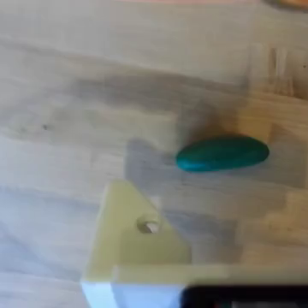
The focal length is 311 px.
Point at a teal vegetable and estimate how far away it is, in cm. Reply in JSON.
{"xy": [223, 154], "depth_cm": 29.1}
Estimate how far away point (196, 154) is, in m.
0.29
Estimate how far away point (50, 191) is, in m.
0.29
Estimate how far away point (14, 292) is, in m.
0.29
